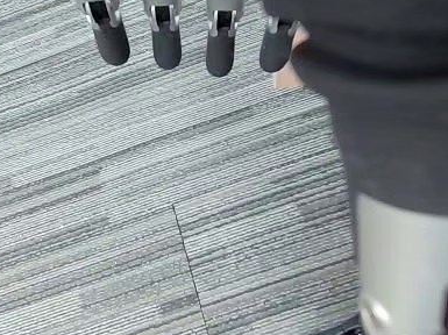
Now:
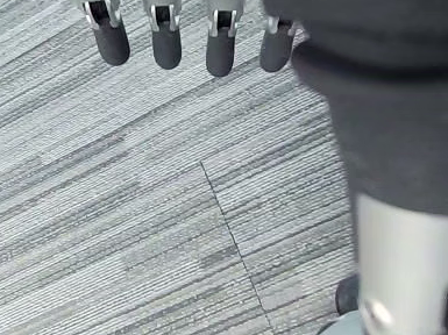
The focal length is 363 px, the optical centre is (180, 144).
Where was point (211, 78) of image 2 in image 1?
[193, 124]
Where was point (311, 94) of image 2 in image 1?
[284, 153]
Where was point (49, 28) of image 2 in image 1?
[39, 50]
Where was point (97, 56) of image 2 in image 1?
[84, 85]
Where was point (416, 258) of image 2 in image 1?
on the gripper
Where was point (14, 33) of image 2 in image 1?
[3, 49]
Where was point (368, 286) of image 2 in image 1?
on the gripper
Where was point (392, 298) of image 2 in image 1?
on the gripper
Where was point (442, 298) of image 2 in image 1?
on the gripper
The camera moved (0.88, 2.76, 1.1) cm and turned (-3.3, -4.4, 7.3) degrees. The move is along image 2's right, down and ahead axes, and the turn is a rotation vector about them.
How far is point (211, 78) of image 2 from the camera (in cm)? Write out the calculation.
In image 1: (193, 124)
Lens distortion: small
With the camera's turn undone = (193, 124) rotated by (3.3, 4.4, -7.3) degrees = (217, 100)
Shift in y = 100 − 78 = 22 px
Pixels from centre = 100 − 144 = -44 px
Depth = (focal length × move down − pixels from centre × move ahead) ÷ shift = (363 × 2.76 − (-44) × 1.1) ÷ 22 = (1001.88 − (-48.4)) ÷ 22 = 1050.28 ÷ 22 = 47.7 cm
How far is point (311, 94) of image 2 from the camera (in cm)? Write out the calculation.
In image 1: (284, 153)
Lens distortion: small
With the camera's turn undone = (284, 153) rotated by (3.3, 4.4, -7.3) degrees = (314, 117)
Shift in y = 117 − 94 = 23 px
Pixels from centre = 117 − 144 = -27 px
Depth = (focal length × move down − pixels from centre × move ahead) ÷ shift = (363 × 2.76 − (-27) × 1.1) ÷ 23 = (1001.88 − (-29.7)) ÷ 23 = 1031.58 ÷ 23 = 44.9 cm
